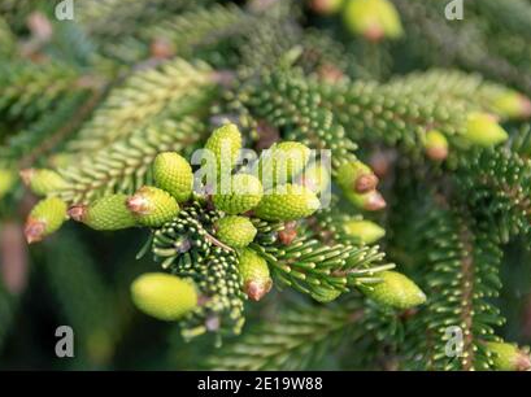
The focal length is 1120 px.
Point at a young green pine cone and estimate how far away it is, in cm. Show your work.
Pixel: (164, 296)
Edge pixels: (131, 289), (196, 302)
Size in pixels = sqrt((196 - 131)**2 + (302 - 289)**2) = 66 px
Actual size ~ 1.9 cm
Depth = focal length * actual size / size in pixels = 1120 * 1.9 / 66 = 32.2 cm
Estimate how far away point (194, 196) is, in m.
0.310
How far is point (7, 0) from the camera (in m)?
0.425
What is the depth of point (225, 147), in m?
0.304
